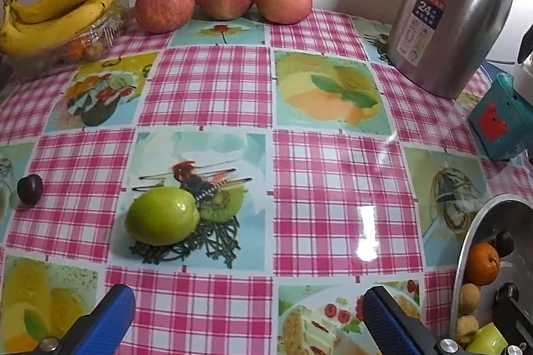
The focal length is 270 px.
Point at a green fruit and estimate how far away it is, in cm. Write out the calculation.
Location: (163, 216)
Edge pixels: (162, 186), (162, 245)
Size in the image = 245 − 186 = 59 px
Real size ≈ 3.8 cm
Distance = focal length × real size / size in the image = 270 × 3.8 / 59 = 17.4 cm
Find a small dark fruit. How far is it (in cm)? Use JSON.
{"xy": [30, 188], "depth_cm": 18.5}
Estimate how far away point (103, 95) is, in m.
0.244
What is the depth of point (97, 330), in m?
0.075
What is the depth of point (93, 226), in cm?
19.3
